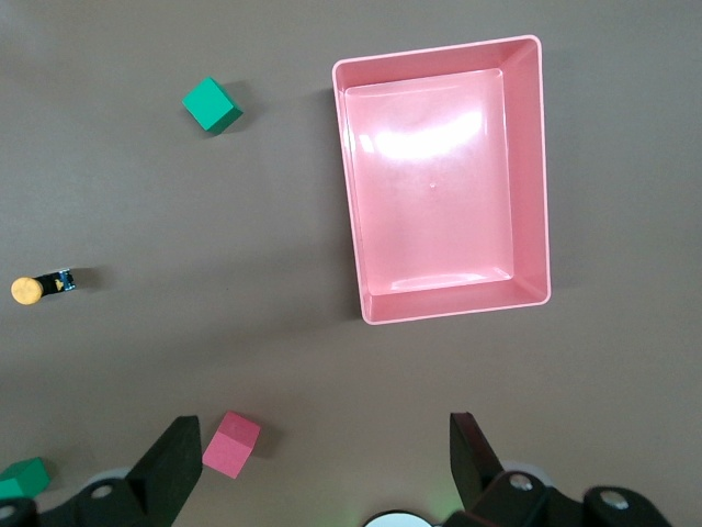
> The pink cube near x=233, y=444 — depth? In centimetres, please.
about 62.9 centimetres
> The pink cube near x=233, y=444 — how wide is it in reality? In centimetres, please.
about 6.0 centimetres
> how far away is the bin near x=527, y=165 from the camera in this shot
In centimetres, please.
about 55.4 centimetres
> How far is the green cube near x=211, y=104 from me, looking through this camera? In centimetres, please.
about 54.2 centimetres
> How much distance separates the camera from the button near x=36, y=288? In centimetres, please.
about 55.6 centimetres
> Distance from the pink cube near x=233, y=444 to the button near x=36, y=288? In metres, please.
about 0.344 metres
